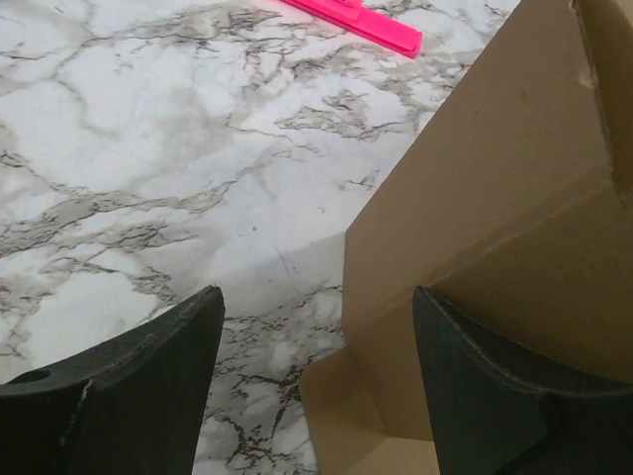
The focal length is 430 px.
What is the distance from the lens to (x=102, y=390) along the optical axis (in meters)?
0.072

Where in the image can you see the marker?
[359, 18]

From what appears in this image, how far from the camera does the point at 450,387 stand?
0.322ft

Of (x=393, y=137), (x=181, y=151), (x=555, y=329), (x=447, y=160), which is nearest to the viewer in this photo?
(x=555, y=329)

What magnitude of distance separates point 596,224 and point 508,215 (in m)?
0.023

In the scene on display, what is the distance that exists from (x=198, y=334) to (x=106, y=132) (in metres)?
0.179

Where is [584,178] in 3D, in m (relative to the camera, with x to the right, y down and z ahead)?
(0.057, -0.012, 0.088)

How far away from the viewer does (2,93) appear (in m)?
0.245

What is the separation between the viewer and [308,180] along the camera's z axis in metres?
0.271

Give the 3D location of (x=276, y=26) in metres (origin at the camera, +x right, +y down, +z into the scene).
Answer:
(-0.029, -0.154, 0.315)

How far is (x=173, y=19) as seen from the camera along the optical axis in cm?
29.4

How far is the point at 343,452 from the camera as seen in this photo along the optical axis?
0.705 feet

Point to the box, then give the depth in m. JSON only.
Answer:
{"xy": [527, 198], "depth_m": 0.103}

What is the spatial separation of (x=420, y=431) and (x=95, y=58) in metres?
0.282

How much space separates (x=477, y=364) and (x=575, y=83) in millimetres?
68

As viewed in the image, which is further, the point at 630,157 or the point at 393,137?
the point at 393,137

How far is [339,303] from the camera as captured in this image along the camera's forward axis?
0.804ft

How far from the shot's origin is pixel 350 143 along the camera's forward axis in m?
0.291

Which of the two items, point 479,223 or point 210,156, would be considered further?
point 210,156
